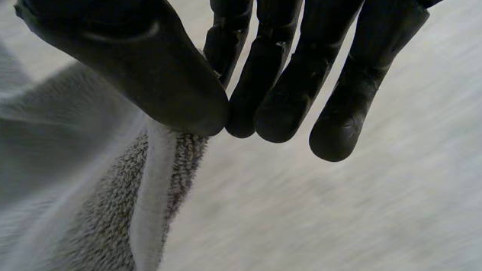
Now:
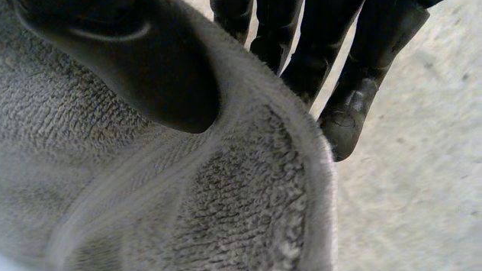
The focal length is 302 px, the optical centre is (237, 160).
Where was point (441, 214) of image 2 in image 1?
out of view
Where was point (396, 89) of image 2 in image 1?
[299, 217]
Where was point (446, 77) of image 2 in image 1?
[345, 204]
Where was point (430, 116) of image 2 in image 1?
[337, 246]
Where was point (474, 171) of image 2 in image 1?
out of view
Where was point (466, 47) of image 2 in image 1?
[357, 174]
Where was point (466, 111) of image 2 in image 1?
[371, 240]
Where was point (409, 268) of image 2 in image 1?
out of view
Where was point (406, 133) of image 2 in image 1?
[316, 267]
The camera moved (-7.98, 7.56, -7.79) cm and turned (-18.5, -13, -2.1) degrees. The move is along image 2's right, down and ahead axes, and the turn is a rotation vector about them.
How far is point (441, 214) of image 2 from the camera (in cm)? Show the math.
Same point in image 1: out of view, so can't triangulate
Depth by eye ~ 56.0 cm
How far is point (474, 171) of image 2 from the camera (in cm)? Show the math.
Same point in image 1: out of view, so can't triangulate
Depth by eye ~ 53.9 cm
